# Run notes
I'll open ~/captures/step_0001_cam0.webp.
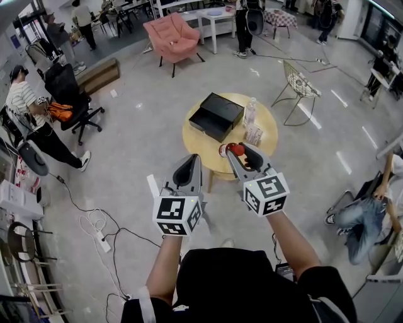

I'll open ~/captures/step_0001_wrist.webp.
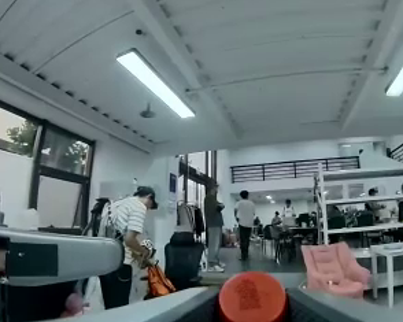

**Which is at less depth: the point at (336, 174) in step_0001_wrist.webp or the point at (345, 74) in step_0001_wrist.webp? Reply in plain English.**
The point at (345, 74) in step_0001_wrist.webp, by the look of it.

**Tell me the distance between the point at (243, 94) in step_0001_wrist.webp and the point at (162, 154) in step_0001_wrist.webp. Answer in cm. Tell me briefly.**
Somewhere around 239 cm.

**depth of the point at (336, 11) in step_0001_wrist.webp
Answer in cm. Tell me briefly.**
Maybe 133 cm.

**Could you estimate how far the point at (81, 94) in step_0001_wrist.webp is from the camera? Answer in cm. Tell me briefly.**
Maybe 283 cm.

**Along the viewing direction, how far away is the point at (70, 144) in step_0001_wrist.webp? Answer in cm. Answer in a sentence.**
The camera is 327 cm from the point at (70, 144) in step_0001_wrist.webp.

